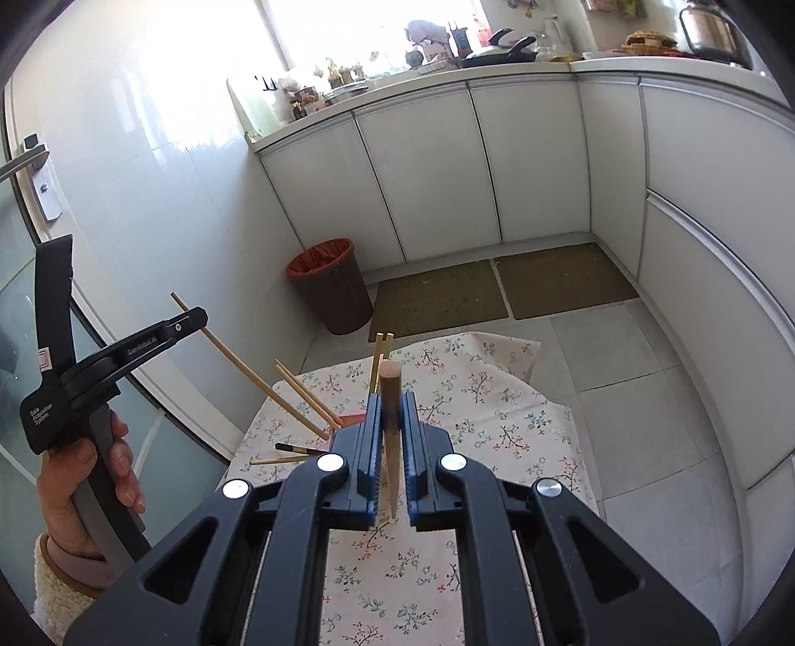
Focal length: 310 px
Q: If the trash bin at pixel (327, 277) stays put, does the cloth at pixel (393, 584) need a nudge closer to the camera or farther from the camera to meet it?
A: farther
Q: The cloth at pixel (393, 584) won't move. To reach it, does the trash bin at pixel (327, 277) go up or down in the image?
A: down
Q: For grasp planning: is the width of the trash bin at pixel (327, 277) more than 40 centimetres?
A: no
